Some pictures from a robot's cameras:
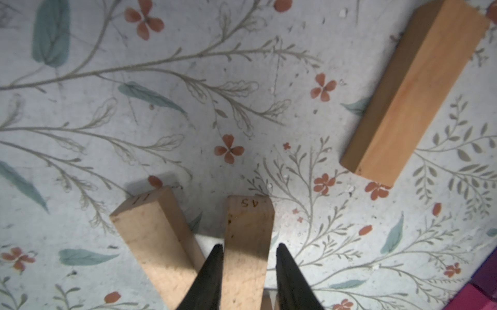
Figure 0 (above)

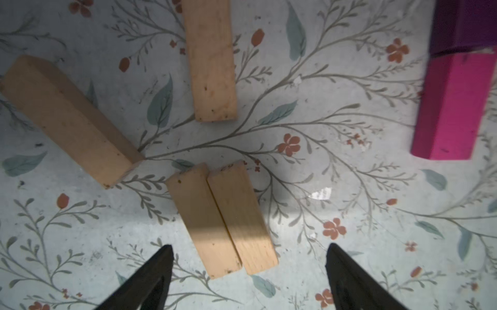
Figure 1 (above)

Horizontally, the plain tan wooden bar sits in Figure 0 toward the right.
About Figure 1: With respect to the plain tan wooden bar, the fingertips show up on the right side of the frame.
